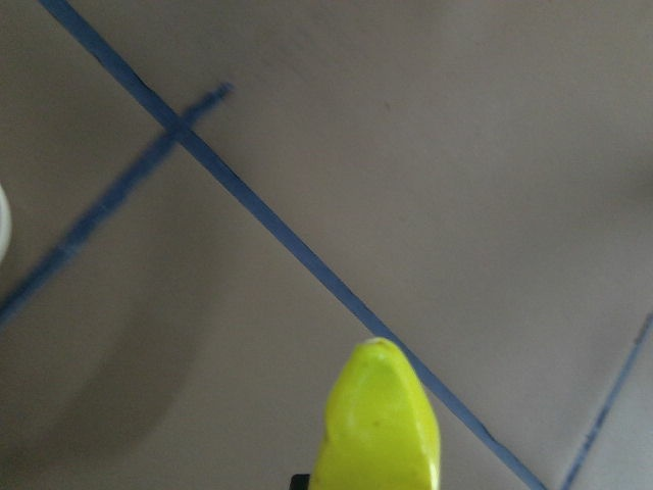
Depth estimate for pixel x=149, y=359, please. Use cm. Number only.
25.6
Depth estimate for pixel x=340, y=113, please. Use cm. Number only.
29.6
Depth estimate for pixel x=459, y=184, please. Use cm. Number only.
34.0
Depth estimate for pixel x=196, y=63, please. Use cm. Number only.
25.7
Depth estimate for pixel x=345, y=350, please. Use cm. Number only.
30.7
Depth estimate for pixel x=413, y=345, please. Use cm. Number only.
33.0
